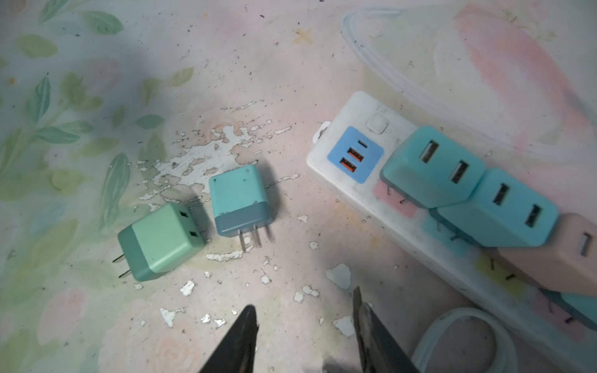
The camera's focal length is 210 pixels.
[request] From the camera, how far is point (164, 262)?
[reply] Approx. 15.5 cm.
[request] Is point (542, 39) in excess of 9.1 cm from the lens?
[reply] Yep.
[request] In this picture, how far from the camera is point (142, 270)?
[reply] Approx. 15.3 cm.
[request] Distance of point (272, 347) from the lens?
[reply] Approx. 16.5 cm.
